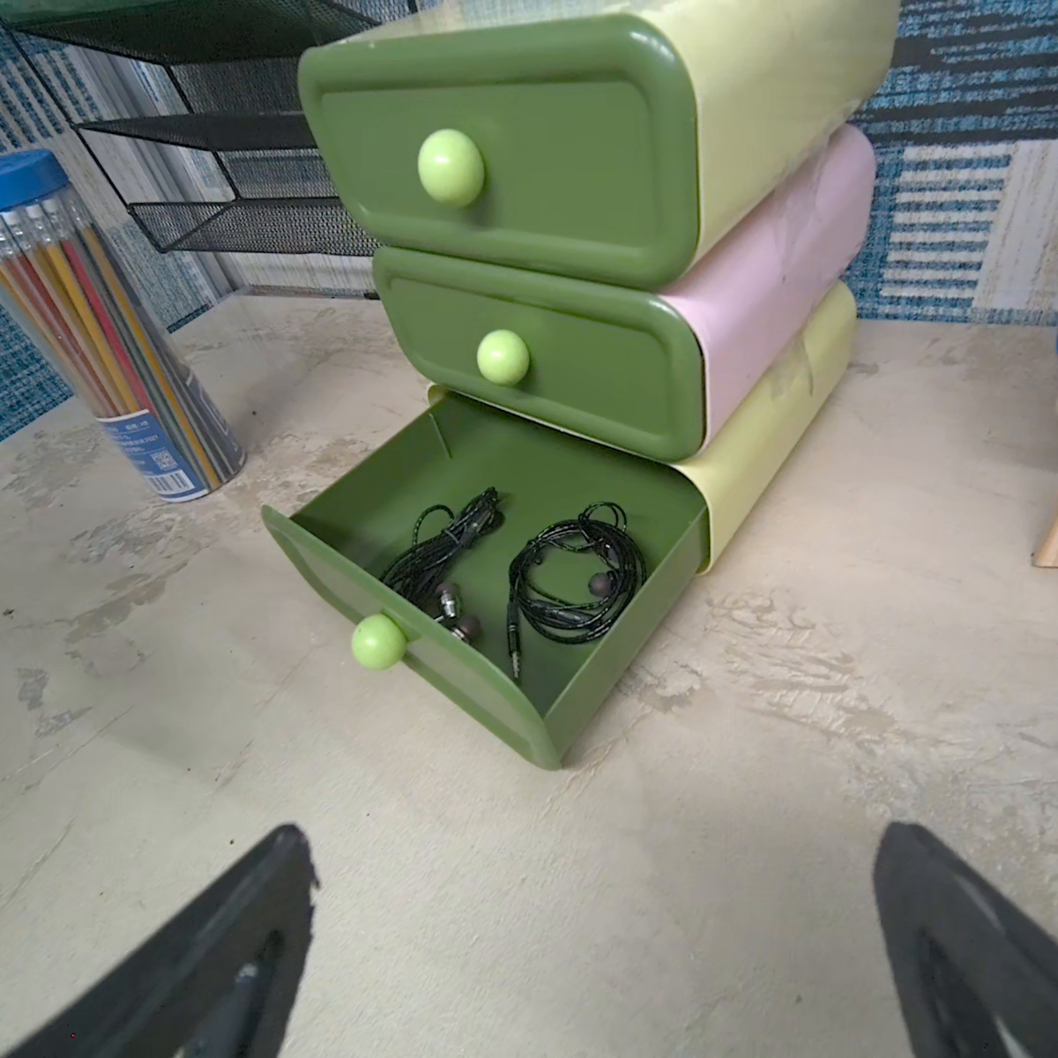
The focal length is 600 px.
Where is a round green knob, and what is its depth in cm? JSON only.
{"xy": [450, 160], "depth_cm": 22.1}
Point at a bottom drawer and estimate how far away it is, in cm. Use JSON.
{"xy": [462, 450], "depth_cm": 40.9}
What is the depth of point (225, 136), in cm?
57.8
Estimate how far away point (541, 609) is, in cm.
31.3
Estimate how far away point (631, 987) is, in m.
0.206
